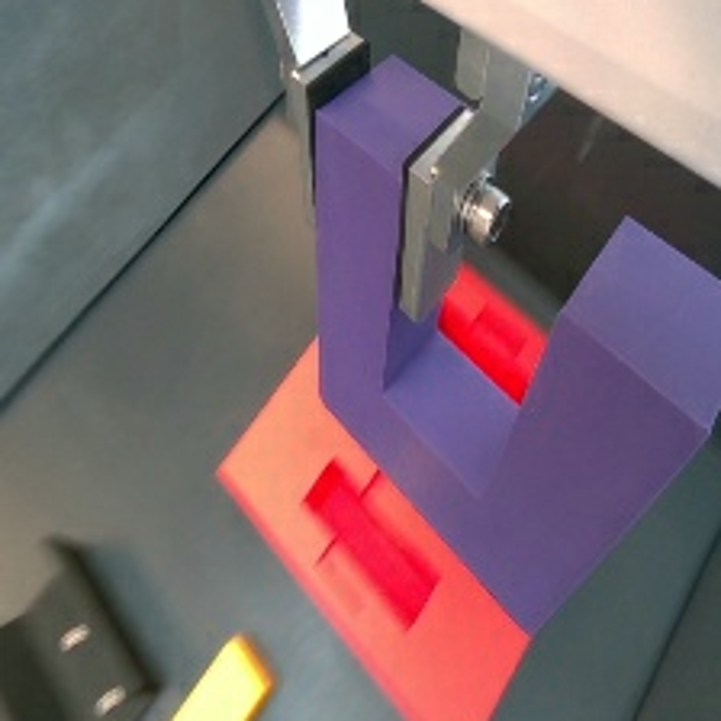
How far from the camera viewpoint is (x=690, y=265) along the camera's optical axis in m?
0.107

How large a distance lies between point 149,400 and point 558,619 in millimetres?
383

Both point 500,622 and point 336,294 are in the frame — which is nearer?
point 336,294

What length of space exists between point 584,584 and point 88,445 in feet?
1.446

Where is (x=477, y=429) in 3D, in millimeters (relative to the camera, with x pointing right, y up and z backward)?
(38, -17, -163)

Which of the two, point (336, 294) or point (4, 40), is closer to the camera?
point (336, 294)

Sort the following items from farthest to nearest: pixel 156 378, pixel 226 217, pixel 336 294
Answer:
pixel 226 217 > pixel 156 378 > pixel 336 294

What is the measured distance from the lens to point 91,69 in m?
0.484

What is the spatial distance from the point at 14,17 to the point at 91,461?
1.047ft

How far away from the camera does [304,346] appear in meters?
0.480

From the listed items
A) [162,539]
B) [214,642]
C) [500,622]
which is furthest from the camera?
[162,539]

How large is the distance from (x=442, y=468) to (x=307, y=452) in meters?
0.244

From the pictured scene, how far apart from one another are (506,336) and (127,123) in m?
0.406

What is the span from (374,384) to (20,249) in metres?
0.459

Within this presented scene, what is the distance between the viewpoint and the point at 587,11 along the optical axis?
0.206 ft

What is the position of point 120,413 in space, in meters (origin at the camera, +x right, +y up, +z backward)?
(-0.227, -0.038, -0.470)

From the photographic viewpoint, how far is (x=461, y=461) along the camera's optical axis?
0.157 m

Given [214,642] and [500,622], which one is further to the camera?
[214,642]

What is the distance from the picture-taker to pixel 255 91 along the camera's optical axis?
562 millimetres

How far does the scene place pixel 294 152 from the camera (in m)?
0.553

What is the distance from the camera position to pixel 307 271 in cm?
50.5

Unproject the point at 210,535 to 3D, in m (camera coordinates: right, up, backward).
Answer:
(-0.128, -0.113, -0.430)

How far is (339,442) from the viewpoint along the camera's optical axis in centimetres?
39.2
